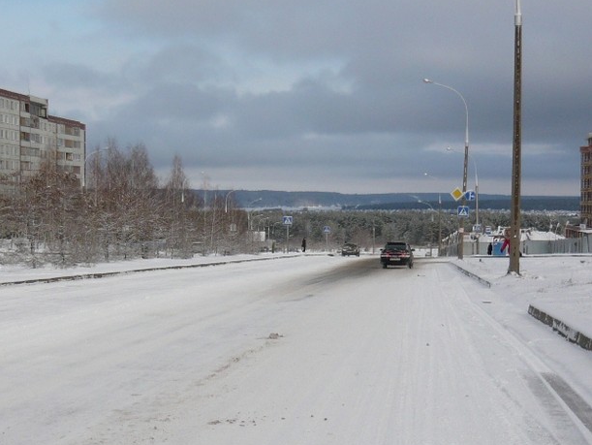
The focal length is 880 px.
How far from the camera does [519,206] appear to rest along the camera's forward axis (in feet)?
104

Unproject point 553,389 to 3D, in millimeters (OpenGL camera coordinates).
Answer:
(2850, -1881, -10287)

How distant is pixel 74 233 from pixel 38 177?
5.97 m

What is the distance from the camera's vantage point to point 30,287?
1034 inches

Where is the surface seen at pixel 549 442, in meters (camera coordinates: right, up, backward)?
(2.06, -1.82, -7.53)

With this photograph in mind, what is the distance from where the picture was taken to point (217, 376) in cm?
1037

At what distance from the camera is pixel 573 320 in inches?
643

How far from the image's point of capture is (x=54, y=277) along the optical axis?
29.2m

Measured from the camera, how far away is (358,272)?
134 feet

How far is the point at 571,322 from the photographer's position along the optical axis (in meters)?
15.9

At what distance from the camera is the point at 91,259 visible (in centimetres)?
4534

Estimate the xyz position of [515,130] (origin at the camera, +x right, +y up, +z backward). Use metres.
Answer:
(7.28, 3.07, -31.04)

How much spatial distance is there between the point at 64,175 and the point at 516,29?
27817mm

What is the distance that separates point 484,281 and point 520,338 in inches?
684

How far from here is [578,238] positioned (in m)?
81.1
